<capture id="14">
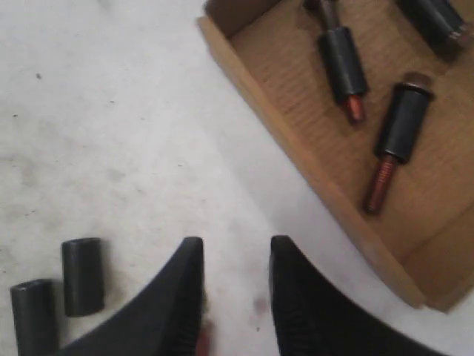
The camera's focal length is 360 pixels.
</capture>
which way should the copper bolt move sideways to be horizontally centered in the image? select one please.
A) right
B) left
B
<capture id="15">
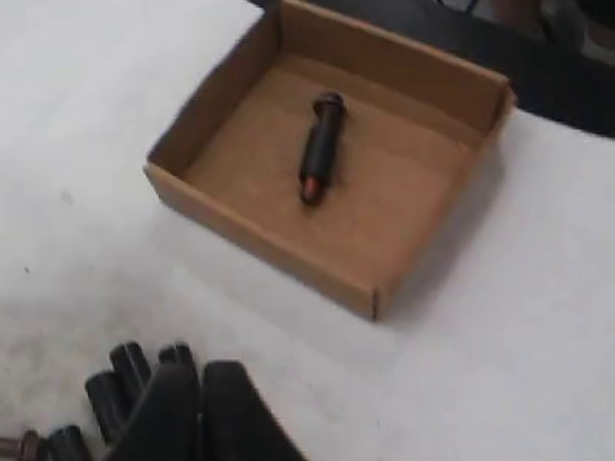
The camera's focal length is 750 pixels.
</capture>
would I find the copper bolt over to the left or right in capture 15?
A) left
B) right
A
